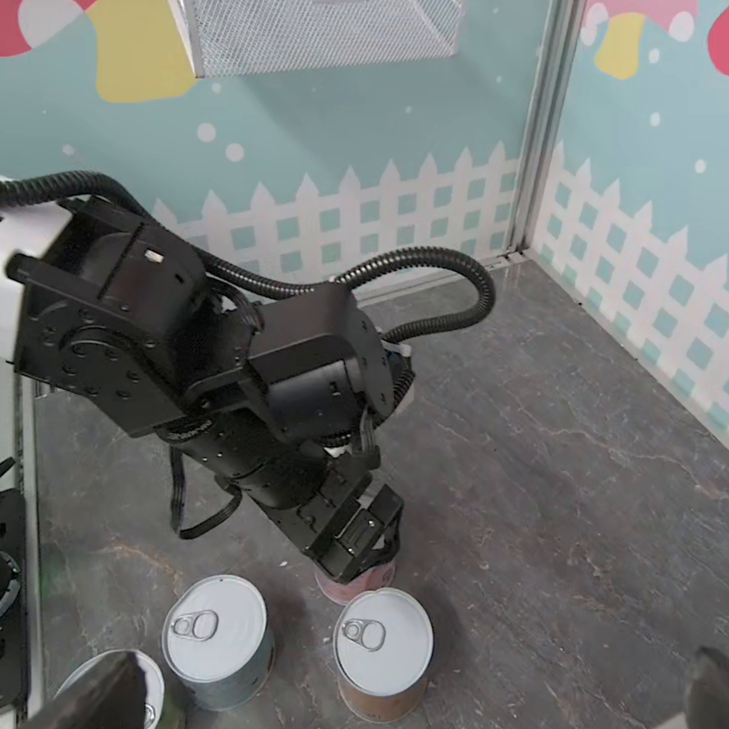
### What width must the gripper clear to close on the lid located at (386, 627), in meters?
0.074 m

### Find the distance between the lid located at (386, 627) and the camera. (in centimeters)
42.5 cm

